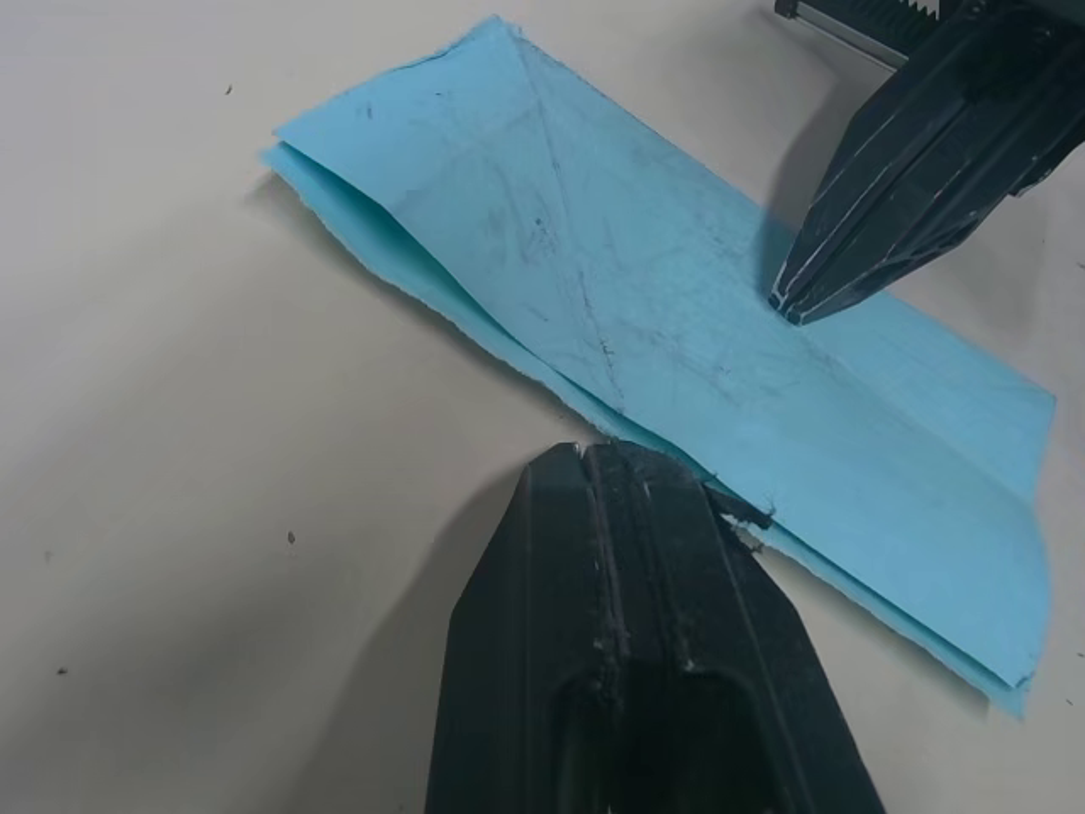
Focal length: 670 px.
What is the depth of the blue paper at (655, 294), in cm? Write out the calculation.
Physical span ≈ 14.3 cm
Opposite edges: (355, 88), (1045, 563)
Span in pixels = √((1045 − 355)² + (563 − 88)²) = 838 px
Distance from the camera = focal length × physical span / span in pixels = 670 × 14.3 / 838 = 11.4 cm
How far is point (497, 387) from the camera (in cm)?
10.3
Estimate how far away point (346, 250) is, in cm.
10.5
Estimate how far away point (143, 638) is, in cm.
7.8
